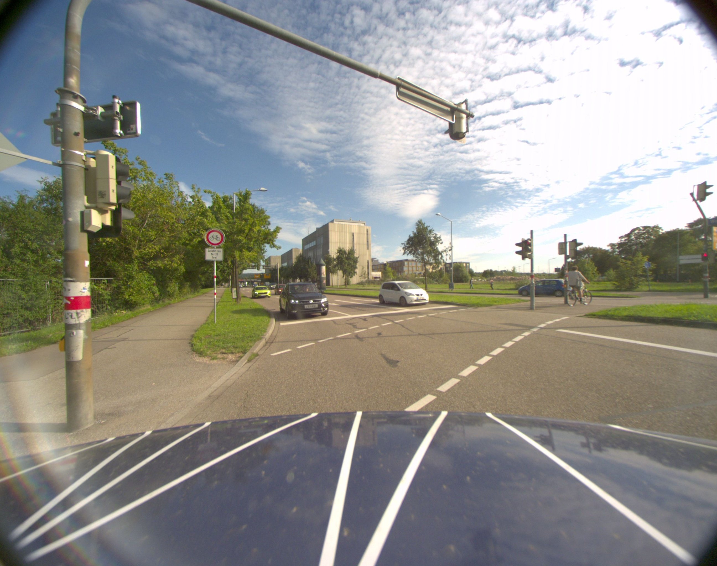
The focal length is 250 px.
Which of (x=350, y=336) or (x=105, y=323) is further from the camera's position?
(x=105, y=323)

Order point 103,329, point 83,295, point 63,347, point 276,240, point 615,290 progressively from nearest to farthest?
1. point 63,347
2. point 103,329
3. point 83,295
4. point 276,240
5. point 615,290

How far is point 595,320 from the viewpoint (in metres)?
8.57

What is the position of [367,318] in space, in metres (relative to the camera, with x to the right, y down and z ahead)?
(0.33, 1.46, 11.36)

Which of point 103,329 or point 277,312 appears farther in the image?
point 277,312

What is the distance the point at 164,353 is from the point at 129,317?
818 centimetres

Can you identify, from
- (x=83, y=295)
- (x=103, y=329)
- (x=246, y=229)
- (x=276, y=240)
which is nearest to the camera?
(x=103, y=329)

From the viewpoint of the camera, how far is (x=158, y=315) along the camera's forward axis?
43.7ft

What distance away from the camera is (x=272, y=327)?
9.41 metres

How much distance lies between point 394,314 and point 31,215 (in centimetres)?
1486

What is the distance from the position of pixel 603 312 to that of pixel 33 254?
22556mm

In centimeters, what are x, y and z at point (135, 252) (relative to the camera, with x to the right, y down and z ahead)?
(-1148, -170, 1286)

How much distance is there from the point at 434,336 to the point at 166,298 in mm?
21099

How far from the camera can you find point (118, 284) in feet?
41.1

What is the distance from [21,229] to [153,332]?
197 inches

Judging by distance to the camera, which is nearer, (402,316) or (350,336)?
(350,336)

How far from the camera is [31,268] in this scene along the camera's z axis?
9.12m

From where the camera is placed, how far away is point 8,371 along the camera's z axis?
4.91 metres

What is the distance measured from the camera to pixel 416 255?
136 feet

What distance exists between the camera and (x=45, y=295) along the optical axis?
9487mm

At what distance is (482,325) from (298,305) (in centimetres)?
739

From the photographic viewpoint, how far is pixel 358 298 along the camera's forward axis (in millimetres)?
23577

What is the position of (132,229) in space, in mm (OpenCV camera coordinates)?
(-10969, -2733, 12169)
